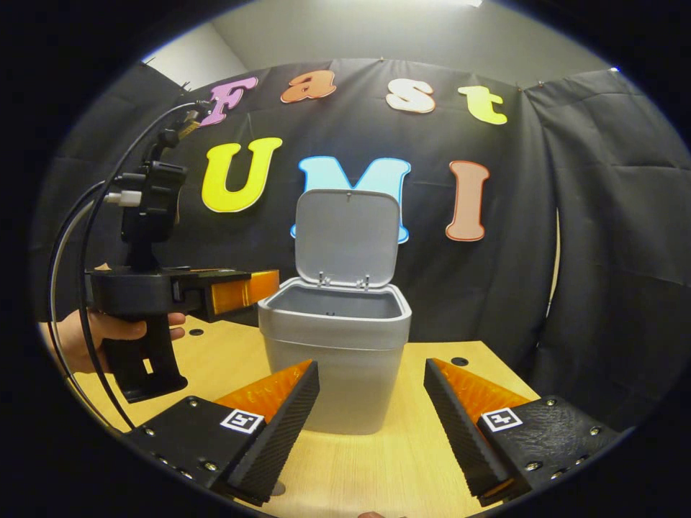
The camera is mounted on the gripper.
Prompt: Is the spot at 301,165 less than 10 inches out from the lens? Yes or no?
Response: No

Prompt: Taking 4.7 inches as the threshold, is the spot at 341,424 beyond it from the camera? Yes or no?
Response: Yes

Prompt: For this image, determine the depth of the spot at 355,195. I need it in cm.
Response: I'd estimate 39.5 centimeters.

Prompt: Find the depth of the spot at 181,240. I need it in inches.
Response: 27.4 inches.

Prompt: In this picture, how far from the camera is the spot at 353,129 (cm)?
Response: Looks like 63.2 centimeters.

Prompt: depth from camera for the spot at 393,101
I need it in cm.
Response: The camera is 61.9 centimeters from the spot at 393,101.

